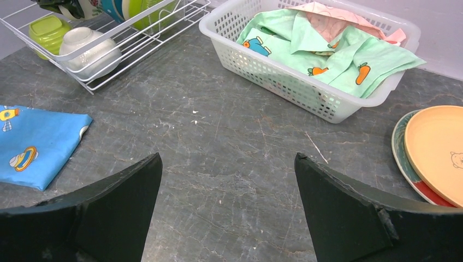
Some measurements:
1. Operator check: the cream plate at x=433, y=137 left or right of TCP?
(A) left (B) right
(B)
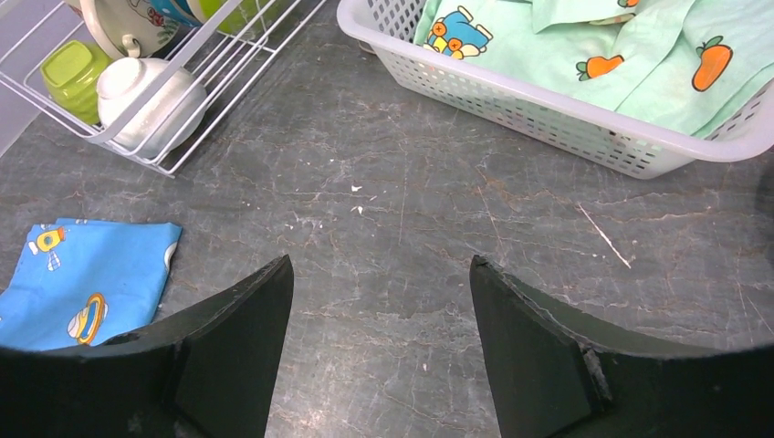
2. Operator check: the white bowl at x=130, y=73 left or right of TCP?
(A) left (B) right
(A)
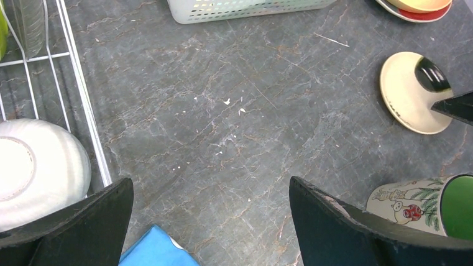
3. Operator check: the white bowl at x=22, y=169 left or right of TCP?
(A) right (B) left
(B)
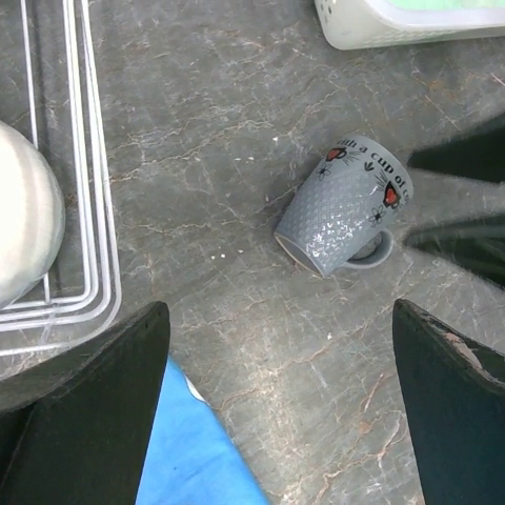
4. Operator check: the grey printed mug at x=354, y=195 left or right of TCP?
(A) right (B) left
(A)
